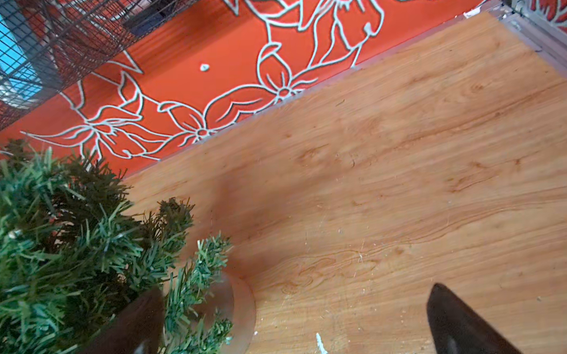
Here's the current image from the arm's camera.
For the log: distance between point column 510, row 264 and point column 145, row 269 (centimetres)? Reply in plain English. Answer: Point column 145, row 269 lies at a distance from point column 510, row 264 of about 34.5 centimeters.
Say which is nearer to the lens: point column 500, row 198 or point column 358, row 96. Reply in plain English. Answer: Of point column 500, row 198 and point column 358, row 96, nearest the camera position is point column 500, row 198.
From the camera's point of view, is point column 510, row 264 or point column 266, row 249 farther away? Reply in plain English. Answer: Of point column 266, row 249 and point column 510, row 264, the camera is farther from point column 266, row 249.
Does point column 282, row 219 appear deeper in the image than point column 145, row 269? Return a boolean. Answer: True
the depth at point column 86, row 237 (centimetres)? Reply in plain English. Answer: Point column 86, row 237 lies at roughly 21.2 centimeters from the camera.
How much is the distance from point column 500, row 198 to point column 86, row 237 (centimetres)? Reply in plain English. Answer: In the real scene, point column 500, row 198 and point column 86, row 237 are separated by 40.1 centimeters, point to point.
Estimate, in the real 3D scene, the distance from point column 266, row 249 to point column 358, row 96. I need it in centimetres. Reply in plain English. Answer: As the crow flies, point column 266, row 249 to point column 358, row 96 is 29.6 centimeters.
